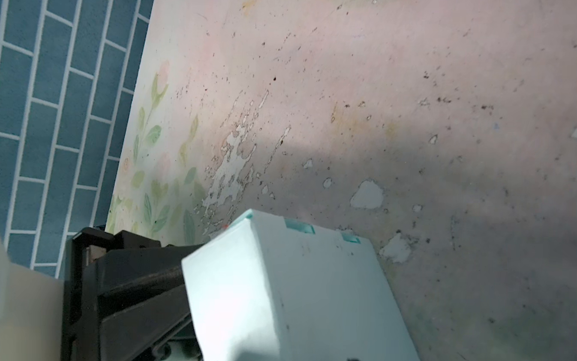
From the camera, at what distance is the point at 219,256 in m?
0.10

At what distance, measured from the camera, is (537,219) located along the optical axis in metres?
0.13

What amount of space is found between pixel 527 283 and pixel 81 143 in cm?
64.4

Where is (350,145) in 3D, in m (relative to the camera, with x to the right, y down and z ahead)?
(0.041, -0.020, 0.199)

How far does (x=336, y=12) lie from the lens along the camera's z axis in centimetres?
22.8

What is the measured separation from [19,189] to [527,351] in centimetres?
67.6

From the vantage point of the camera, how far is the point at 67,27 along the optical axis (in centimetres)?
48.9

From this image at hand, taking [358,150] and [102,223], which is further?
[102,223]

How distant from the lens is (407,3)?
19.0 centimetres

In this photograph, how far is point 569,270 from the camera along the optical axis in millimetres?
118

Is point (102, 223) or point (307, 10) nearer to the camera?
point (307, 10)

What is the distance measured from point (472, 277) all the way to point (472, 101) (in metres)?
0.08

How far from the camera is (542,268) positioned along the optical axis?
0.12 metres

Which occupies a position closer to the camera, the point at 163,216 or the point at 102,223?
the point at 163,216

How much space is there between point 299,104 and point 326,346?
0.591ft

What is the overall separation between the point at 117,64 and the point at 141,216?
0.29 metres

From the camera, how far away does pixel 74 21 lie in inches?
19.42

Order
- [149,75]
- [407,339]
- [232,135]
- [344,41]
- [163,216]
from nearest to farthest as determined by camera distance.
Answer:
[407,339]
[344,41]
[232,135]
[163,216]
[149,75]

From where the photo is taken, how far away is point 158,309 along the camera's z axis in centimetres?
11.7

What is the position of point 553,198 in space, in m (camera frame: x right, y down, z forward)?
(0.113, 0.007, 0.126)

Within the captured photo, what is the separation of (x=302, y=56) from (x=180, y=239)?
0.748 feet

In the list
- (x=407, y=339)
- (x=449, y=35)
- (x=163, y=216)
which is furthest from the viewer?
(x=163, y=216)

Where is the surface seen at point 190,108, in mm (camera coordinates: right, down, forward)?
(-121, -80, 363)
